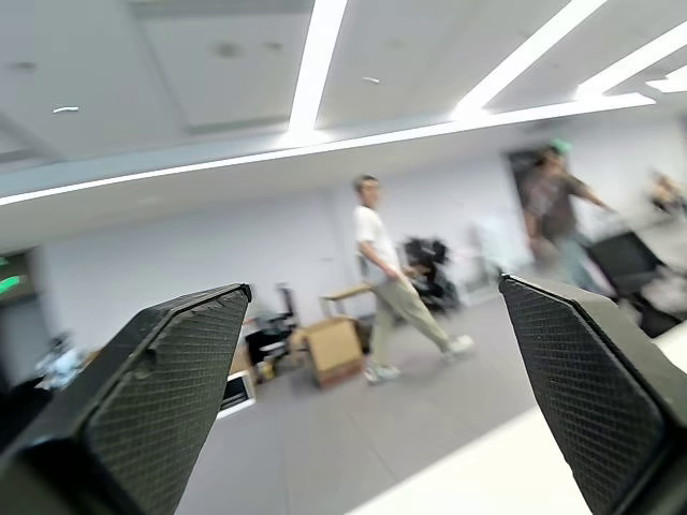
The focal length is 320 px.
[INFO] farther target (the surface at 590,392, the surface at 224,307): surface at 224,307
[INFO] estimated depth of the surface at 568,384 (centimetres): 6.8
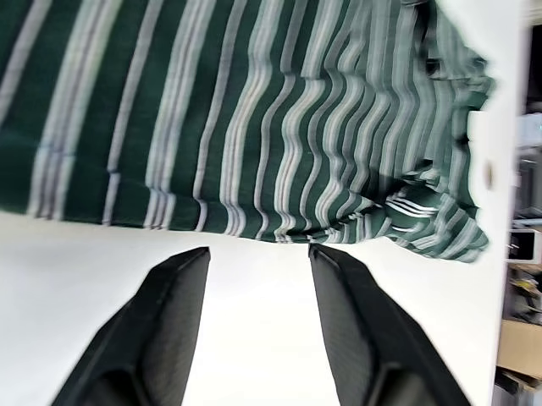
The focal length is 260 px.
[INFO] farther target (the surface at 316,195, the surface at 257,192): surface at 316,195
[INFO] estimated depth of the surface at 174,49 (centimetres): 12.0
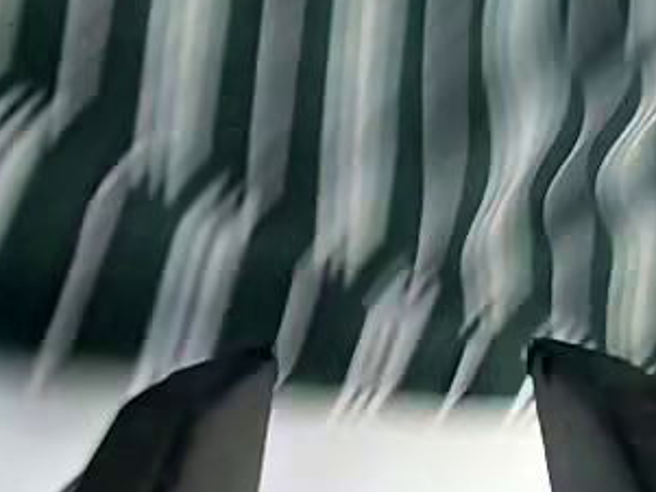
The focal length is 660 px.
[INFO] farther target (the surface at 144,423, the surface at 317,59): surface at 317,59
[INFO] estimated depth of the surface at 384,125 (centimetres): 14.4
